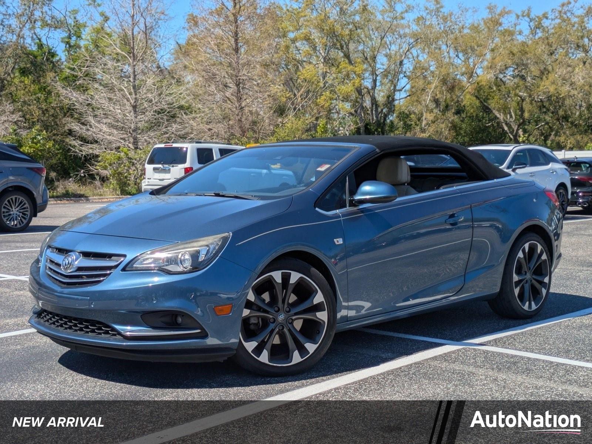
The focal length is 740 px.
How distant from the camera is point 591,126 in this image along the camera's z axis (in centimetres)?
5984

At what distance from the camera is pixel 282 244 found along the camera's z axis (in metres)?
4.51

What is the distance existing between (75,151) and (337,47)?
2231 centimetres

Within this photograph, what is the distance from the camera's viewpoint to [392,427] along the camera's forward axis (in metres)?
3.71

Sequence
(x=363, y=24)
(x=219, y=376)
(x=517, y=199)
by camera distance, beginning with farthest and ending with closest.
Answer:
(x=363, y=24), (x=517, y=199), (x=219, y=376)

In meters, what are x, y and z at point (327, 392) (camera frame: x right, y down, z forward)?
(0.18, 0.99, 4.28)

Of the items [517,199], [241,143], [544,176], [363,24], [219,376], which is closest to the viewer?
[219,376]

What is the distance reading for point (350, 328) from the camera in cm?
495

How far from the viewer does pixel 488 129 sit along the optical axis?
64.0 metres

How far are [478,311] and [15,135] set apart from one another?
22991 mm

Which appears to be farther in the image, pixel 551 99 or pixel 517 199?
pixel 551 99

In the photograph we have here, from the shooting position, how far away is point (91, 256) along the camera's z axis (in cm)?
438

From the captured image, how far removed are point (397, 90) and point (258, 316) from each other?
5128 cm

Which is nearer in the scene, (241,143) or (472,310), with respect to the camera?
(472,310)

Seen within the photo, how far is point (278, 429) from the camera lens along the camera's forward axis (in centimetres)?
366

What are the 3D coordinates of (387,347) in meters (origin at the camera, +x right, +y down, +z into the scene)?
(0.66, 0.91, 5.33)

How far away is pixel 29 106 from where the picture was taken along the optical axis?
32688 mm

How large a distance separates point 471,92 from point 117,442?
187ft

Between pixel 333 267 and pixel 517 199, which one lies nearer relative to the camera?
pixel 333 267

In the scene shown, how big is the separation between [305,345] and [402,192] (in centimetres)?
162

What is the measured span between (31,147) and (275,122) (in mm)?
13553

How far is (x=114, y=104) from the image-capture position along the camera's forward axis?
31406 millimetres

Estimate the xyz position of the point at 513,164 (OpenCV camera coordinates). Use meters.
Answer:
(4.82, -1.27, 16.39)
